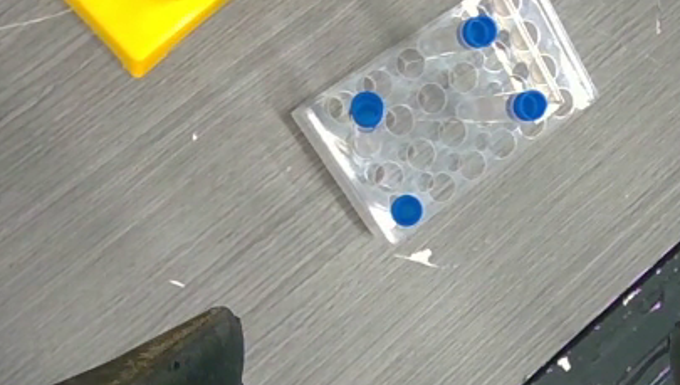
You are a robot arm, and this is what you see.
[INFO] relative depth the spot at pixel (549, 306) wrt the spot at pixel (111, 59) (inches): 2
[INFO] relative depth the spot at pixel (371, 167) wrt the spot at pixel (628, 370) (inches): -3
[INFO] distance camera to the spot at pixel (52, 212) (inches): 14
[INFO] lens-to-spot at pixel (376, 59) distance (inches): 14
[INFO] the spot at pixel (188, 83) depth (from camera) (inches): 14
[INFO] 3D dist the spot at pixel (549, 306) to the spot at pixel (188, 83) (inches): 9
